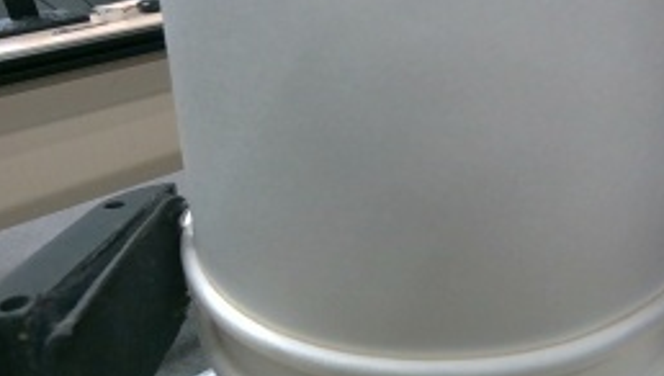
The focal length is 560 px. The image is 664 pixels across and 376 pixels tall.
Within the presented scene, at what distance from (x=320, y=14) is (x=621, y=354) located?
0.047m

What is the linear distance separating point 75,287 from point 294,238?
3.2 centimetres

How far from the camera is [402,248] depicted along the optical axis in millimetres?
51

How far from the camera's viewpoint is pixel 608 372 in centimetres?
5.8

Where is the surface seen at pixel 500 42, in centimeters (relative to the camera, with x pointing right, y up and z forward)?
(1.4, 1.2, 4.4)

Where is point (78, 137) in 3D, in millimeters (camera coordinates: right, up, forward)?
(-573, 116, 1333)

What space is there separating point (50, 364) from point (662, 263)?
0.223 ft

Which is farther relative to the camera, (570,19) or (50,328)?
(50,328)

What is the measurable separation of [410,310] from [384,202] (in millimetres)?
11

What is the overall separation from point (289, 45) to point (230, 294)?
0.031 meters

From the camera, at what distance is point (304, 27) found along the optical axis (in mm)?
47

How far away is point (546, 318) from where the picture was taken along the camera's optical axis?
5.3 cm

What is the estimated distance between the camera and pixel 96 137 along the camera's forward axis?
135.1 centimetres

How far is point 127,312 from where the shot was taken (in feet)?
0.264

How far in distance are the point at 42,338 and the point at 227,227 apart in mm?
24

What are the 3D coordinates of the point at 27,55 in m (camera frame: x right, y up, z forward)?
(-0.550, 0.242, 1.064)

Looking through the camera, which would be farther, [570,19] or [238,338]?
[238,338]

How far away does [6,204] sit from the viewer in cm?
131.1

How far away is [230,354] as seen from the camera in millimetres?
70

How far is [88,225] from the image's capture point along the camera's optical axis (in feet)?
0.273
